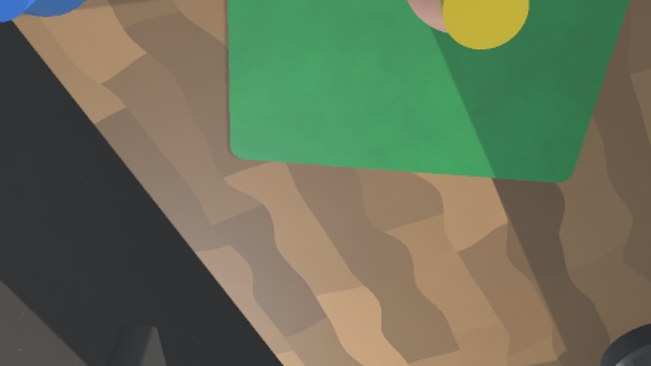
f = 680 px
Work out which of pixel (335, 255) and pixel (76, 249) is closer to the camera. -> Pixel (335, 255)
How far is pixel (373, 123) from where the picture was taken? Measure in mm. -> 419 mm
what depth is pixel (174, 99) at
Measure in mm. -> 416 mm
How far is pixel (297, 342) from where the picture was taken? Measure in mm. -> 537 mm
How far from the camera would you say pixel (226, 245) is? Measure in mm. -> 482 mm
